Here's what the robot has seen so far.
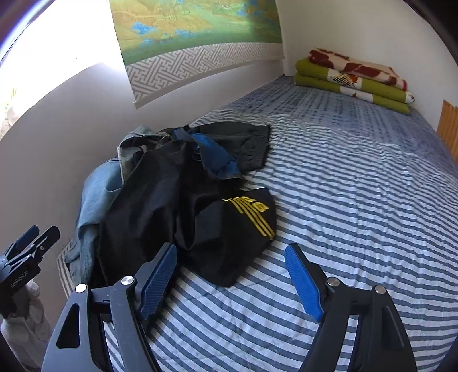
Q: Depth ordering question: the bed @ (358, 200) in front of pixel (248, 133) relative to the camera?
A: Yes.
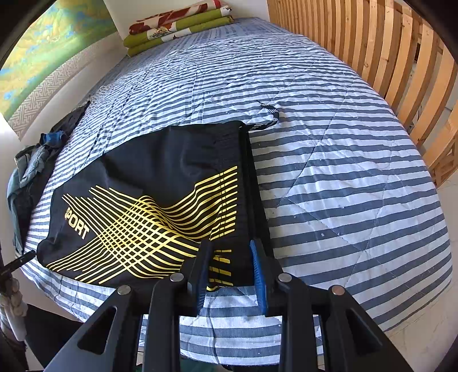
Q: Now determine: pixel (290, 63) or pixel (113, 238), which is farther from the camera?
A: Pixel (290, 63).
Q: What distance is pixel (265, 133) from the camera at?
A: 23.1 centimetres.
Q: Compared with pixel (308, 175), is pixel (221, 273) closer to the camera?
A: Yes.
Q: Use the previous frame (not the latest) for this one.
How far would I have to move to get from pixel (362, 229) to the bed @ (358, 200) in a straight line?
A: 7.0 centimetres.
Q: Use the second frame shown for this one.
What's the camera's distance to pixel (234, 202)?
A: 18.5 centimetres.
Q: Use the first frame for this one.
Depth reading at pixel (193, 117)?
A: 73.6 centimetres.
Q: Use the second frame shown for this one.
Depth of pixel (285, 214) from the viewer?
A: 17.8 centimetres.
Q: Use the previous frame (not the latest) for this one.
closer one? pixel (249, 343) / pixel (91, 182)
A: Pixel (249, 343).
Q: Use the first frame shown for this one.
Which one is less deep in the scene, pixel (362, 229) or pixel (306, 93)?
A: Pixel (362, 229).
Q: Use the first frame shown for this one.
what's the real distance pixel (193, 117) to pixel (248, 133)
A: 35.5 centimetres.
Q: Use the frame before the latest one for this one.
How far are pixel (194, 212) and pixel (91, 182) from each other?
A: 24.5 centimetres.
